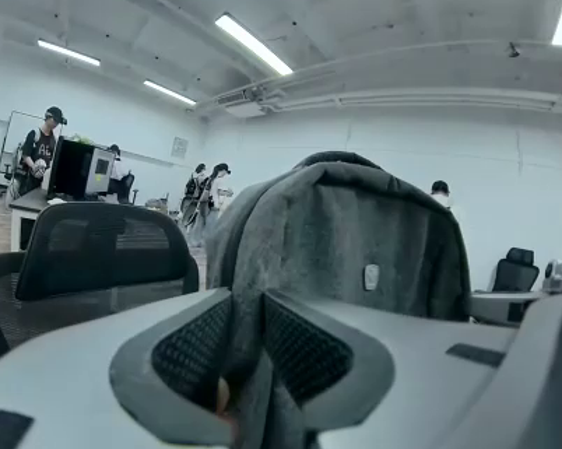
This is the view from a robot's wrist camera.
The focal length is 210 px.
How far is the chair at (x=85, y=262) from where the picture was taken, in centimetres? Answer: 29.1 cm
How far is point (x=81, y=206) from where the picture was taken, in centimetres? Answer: 28.5 cm
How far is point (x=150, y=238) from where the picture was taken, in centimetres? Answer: 40.8 cm
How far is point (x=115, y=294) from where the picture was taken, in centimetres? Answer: 37.1 cm
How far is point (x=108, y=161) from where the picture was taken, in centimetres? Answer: 151.9 cm
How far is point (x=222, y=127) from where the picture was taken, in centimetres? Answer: 511.3 cm
